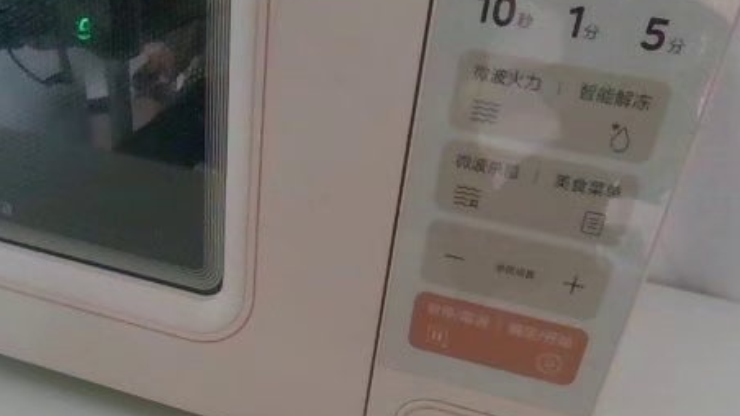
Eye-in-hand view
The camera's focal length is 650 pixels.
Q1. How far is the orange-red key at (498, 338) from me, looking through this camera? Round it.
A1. The orange-red key at (498, 338) is at a depth of 22 cm.

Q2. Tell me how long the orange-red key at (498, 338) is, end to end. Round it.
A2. The object referred to as the orange-red key at (498, 338) is roughly 6 cm long.

